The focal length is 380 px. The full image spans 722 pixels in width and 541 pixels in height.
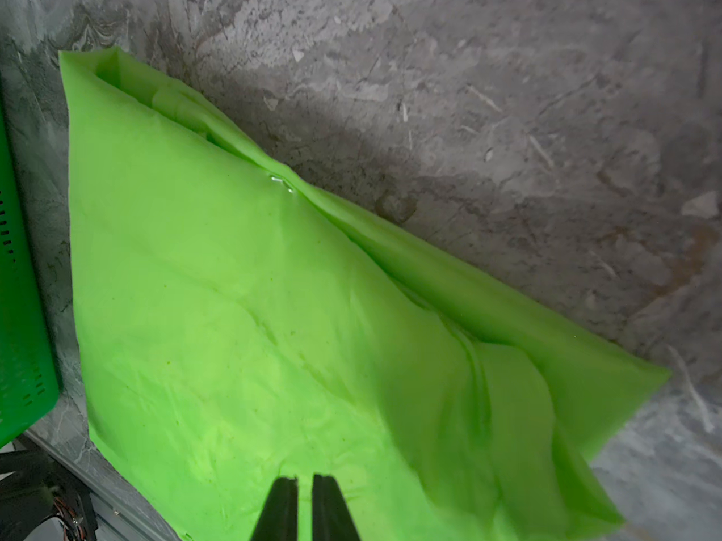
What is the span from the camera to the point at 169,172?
4.86 inches

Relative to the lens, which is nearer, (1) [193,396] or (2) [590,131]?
(2) [590,131]

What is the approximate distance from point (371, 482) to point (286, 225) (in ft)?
0.260

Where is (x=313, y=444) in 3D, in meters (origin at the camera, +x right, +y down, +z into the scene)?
(-0.017, 0.056, 0.127)

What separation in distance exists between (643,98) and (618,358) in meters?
0.060

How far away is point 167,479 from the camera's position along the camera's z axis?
19.5 centimetres

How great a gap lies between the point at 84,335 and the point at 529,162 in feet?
0.727

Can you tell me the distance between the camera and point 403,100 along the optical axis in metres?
0.126

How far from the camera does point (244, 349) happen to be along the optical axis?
13.1 cm

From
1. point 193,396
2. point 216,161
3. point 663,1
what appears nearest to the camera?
point 663,1

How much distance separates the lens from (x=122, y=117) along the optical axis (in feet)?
0.411

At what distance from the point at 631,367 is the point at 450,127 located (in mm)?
78

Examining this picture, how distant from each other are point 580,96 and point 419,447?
9.4 cm

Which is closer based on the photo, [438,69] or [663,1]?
[663,1]

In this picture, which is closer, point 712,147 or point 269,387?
point 712,147

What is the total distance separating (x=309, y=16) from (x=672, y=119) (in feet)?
0.357

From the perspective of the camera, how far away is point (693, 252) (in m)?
0.104

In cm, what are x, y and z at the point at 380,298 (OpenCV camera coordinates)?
(0.4, 0.7, 10.4)

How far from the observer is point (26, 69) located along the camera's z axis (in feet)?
0.764

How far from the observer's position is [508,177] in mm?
118

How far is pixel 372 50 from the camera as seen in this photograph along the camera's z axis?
0.417 ft

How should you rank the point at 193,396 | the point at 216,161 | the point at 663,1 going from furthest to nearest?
the point at 193,396 → the point at 216,161 → the point at 663,1

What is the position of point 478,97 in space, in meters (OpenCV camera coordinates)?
(0.033, -0.046, 0.117)
